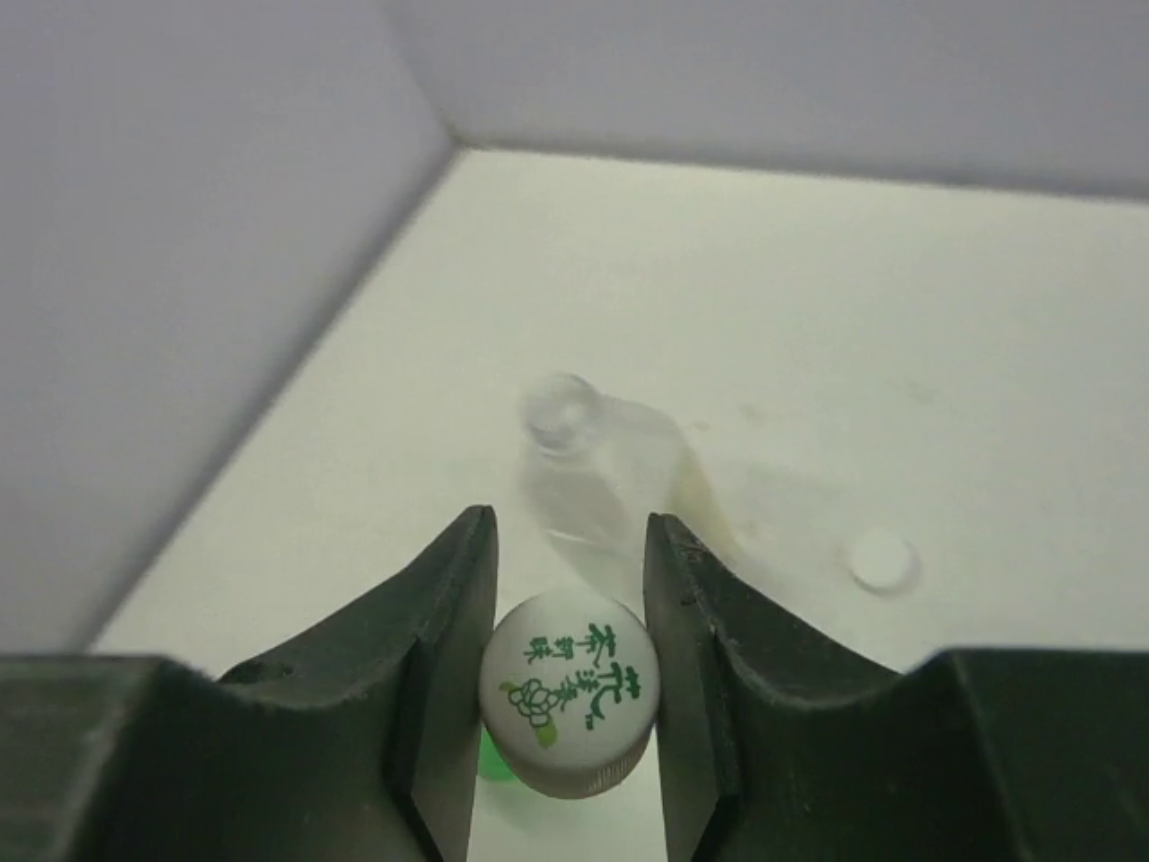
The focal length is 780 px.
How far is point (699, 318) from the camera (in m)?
0.668
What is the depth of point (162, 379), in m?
0.718
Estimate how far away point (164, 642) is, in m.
0.680
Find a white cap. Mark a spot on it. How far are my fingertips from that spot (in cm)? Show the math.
Where the fingertips would meet: at (568, 525), depth ~ 14.9 cm
White cap: at (571, 665), depth ~ 11.1 cm
Ahead = object depth - fingertip depth = 11.1 - 14.9 = -3.8 cm
Right of the fingertips ~ 0.1 cm
Down from the fingertips ~ 1.5 cm
Distance = sqrt(ahead**2 + right**2 + down**2) = sqrt((-3.8)**2 + 0.1**2 + 1.5**2) = 4.1 cm
